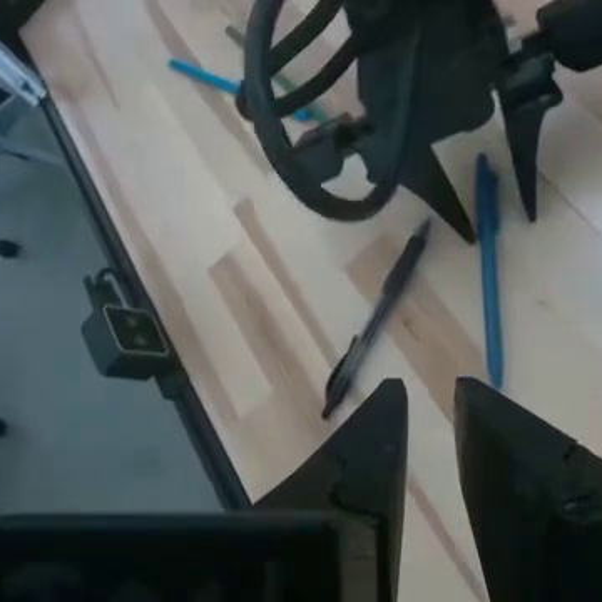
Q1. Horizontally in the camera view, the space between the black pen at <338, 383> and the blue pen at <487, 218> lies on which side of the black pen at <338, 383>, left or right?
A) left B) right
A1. B

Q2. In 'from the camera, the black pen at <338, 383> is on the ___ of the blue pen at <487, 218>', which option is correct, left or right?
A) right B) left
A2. B

